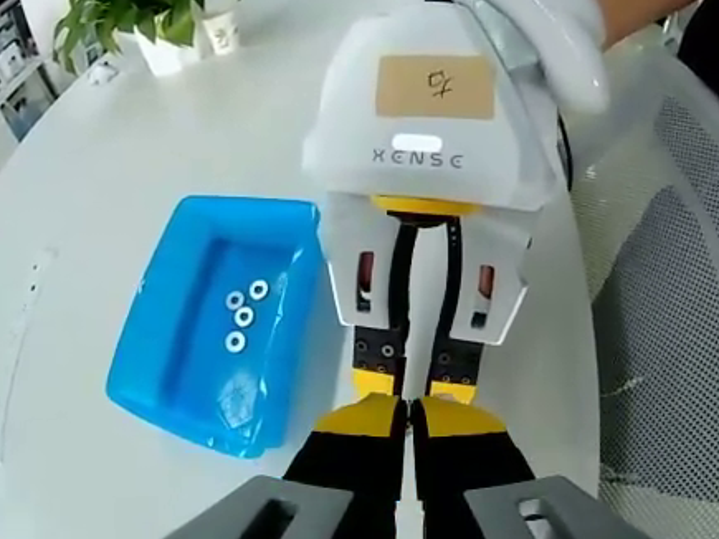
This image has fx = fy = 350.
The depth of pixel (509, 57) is 64 mm.
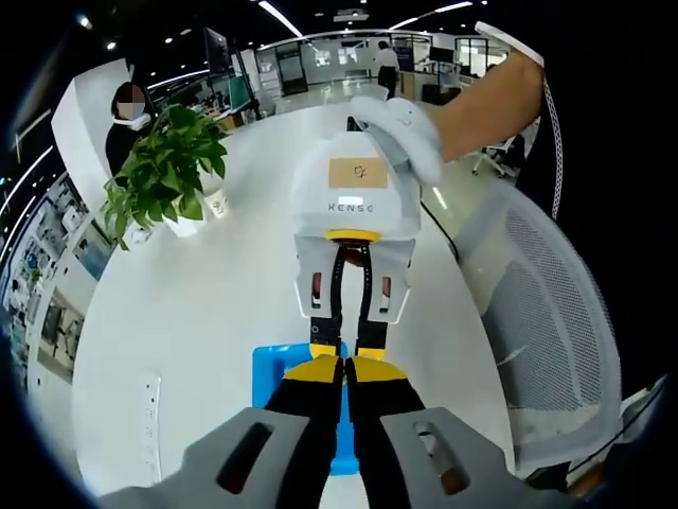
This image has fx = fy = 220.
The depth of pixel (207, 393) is 256 mm.
